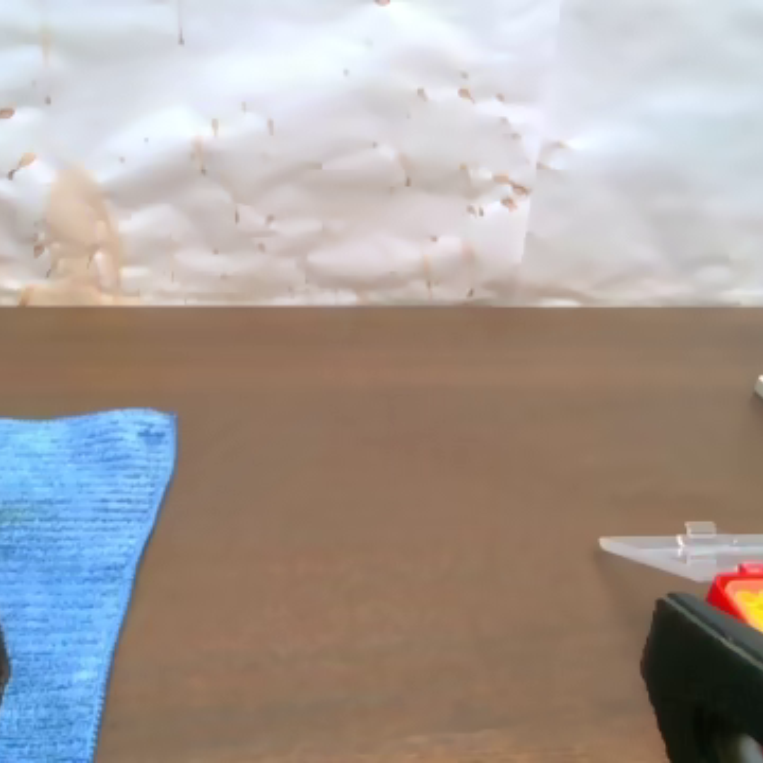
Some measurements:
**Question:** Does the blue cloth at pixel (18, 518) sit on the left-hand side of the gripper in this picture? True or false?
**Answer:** True

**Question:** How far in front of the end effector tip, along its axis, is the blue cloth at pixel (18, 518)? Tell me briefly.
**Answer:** Estimated 22 centimetres.

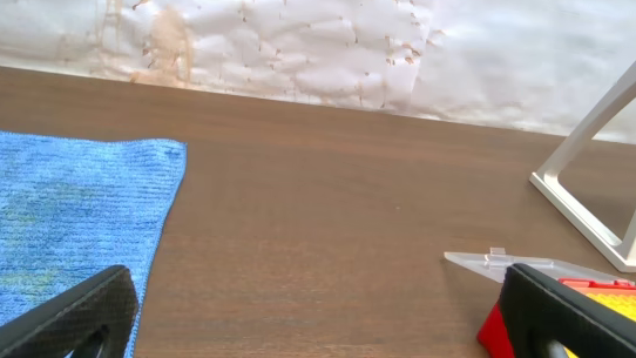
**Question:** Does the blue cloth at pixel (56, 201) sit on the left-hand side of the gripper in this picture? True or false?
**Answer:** True

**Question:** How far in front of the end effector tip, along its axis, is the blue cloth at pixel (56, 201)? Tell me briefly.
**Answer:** Estimated 20 centimetres.

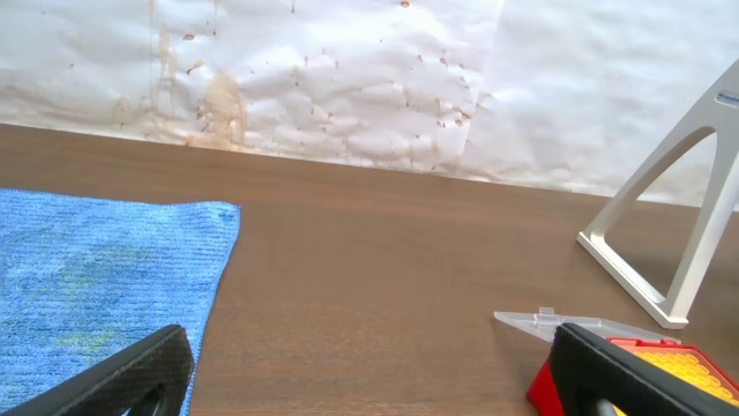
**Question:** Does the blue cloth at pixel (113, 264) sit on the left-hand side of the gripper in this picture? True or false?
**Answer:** True

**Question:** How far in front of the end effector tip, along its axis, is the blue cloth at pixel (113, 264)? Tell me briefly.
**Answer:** Estimated 20 centimetres.

